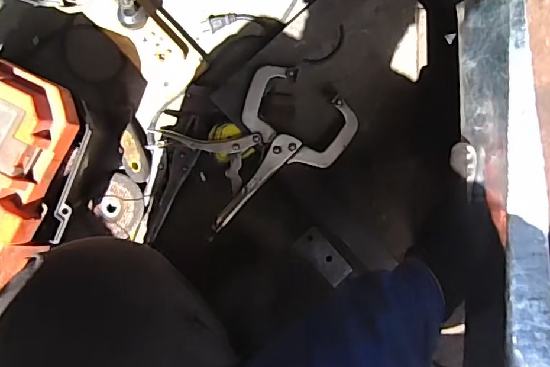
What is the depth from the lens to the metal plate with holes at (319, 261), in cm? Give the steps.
Edge pixels: (302, 234), (345, 279)
True span parallel to the image plane ≈ 8.7 cm
Span in pixels = √((345 − 302)² + (279 − 234)²) = 62 px
Focal length ≈ 470 px
Depth = focal length × true span ÷ span in pixels = 470 × 8.7 ÷ 62 = 66.0 cm
